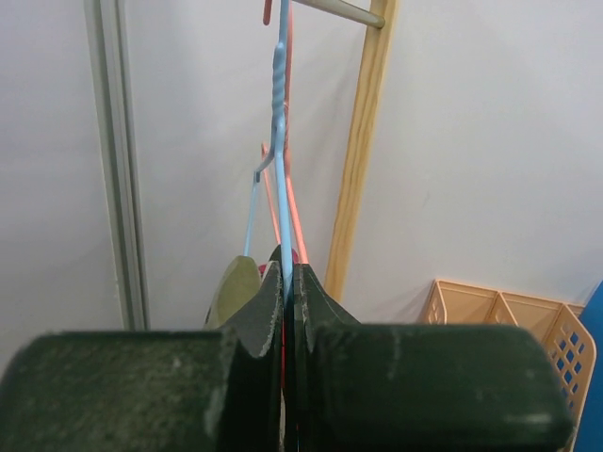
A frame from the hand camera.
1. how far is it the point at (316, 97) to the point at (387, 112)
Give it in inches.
3.3 inches.
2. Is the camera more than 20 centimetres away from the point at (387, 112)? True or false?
True.
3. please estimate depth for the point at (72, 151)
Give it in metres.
0.409 metres.
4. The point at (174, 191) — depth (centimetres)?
50.6 centimetres.
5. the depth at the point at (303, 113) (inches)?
17.3 inches.
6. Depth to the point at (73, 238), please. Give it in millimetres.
433 millimetres.
